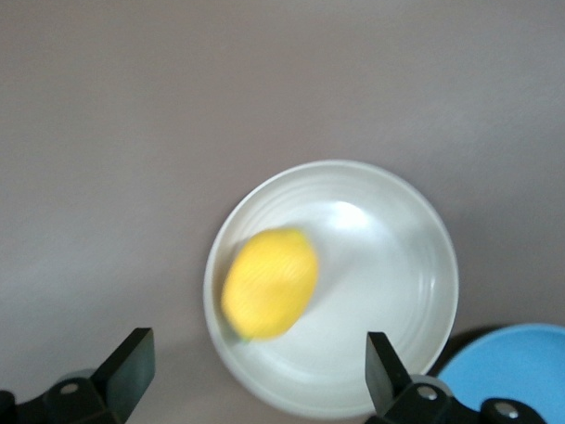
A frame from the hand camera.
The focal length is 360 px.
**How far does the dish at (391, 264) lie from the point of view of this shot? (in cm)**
29.6 cm

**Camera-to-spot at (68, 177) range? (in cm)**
29.4 cm

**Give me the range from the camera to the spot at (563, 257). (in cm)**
31.1 cm

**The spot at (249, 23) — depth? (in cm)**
30.4 cm

